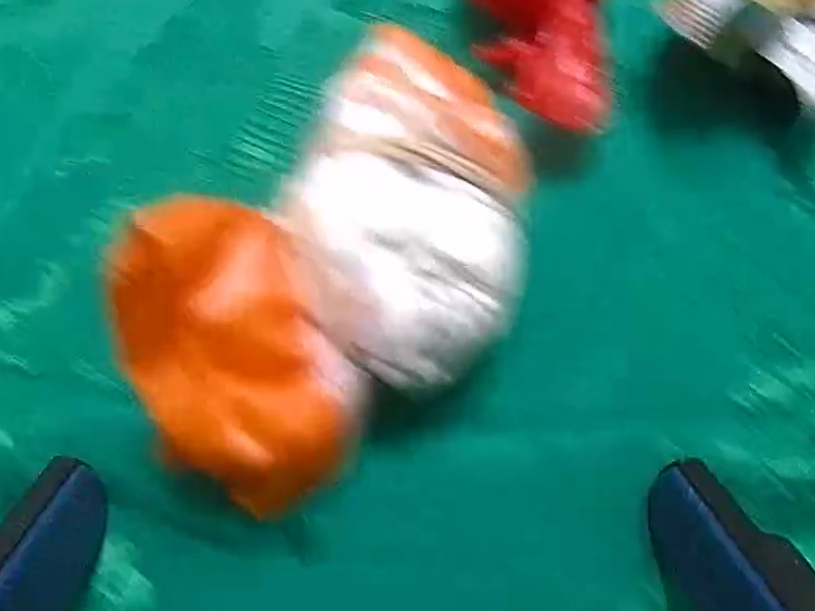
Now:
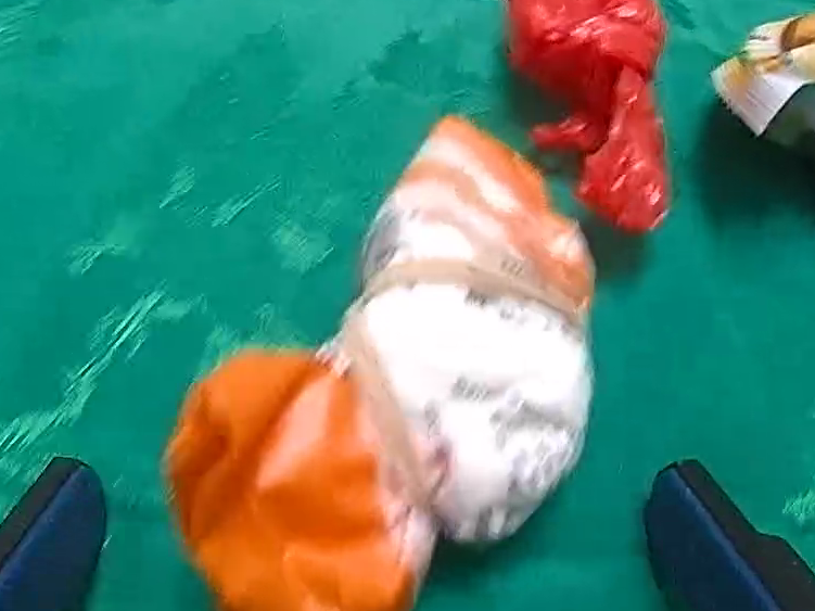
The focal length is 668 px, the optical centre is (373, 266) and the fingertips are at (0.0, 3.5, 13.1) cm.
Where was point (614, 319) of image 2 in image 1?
[553, 210]
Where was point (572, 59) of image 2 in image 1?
out of view
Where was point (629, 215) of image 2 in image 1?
[568, 117]
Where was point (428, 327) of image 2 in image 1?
[358, 190]
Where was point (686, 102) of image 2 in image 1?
[636, 30]
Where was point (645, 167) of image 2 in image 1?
[584, 76]
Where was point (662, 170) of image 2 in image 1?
[602, 81]
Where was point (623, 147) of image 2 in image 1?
[563, 58]
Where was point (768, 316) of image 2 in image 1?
[710, 218]
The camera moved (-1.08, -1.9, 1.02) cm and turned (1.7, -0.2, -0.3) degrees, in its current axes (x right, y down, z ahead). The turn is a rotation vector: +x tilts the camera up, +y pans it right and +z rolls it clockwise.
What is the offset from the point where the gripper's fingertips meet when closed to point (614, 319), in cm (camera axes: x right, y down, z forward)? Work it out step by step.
Match in image 1: (553, 210)
Lens distortion: small
With the camera's turn undone = (553, 210) rotated by (-1.7, 0.2, 0.3) degrees = (555, 231)
Disparity in y = 231 - 319 = -88 px
Pixels from centre = 231 - 266 = -35 px
Depth = (focal length · move down - pixels from centre · move ahead) / disparity = (668 · (-1.9) - (-35) · 1.02) / (-88) = (-1269.2 - (-35.7)) / (-88) = -1233.5 / (-88) = 14.0 cm
Right of the camera ≈ 5.3 cm
Down from the camera ≈ 1.2 cm
Offset = (right, down, depth) - fingertips = (5.3, 1.2, 14.0) - (0.0, 3.5, 13.1) = (5.3, -2.3, 0.9) cm
Between the fingers? no
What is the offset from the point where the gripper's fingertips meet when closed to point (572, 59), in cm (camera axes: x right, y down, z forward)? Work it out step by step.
Match in image 1: out of view, so can't triangulate
Estimated depth ≈ 16.2 cm
Right of the camera ≈ 5.2 cm
Down from the camera ≈ -5.4 cm
Offset = (right, down, depth) - fingertips = (5.2, -5.4, 16.2) - (0.0, 3.5, 13.1) = (5.2, -8.9, 3.1) cm
Between the fingers? no
